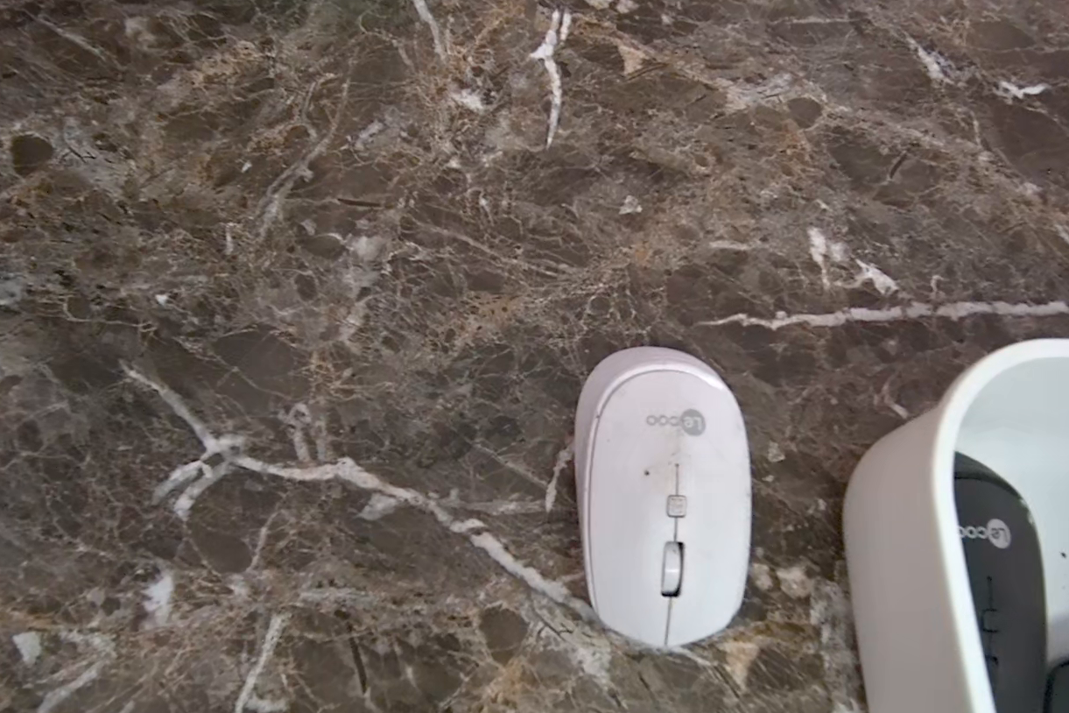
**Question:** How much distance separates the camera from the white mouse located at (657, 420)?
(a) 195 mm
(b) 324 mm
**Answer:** (a)

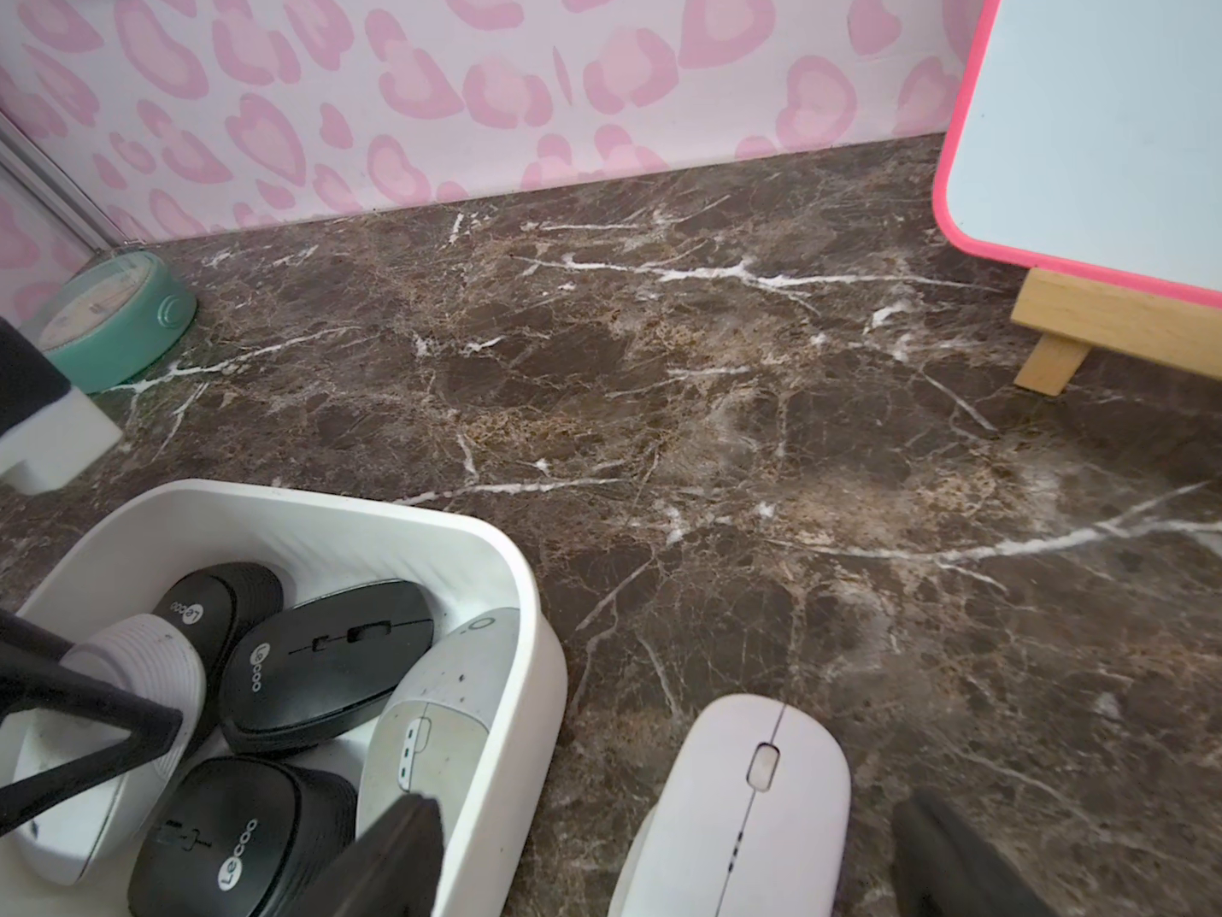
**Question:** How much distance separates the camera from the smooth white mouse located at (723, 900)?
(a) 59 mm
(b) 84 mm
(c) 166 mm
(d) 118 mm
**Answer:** (c)

